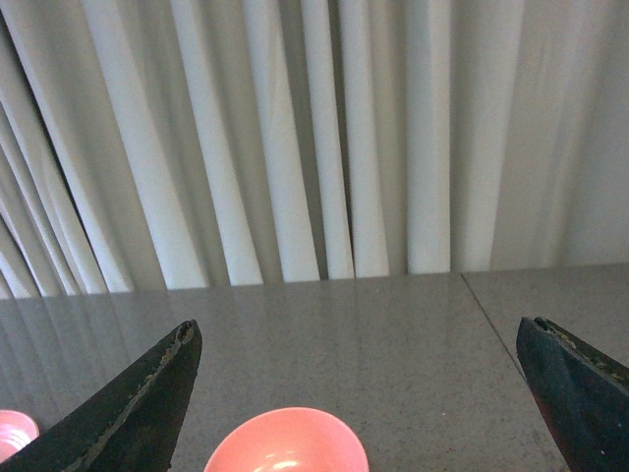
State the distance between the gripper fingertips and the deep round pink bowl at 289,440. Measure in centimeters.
32.3 cm
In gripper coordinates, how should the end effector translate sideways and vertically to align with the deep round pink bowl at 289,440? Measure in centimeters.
left 3.3 cm, down 28.3 cm
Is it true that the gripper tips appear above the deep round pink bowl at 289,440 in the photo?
yes
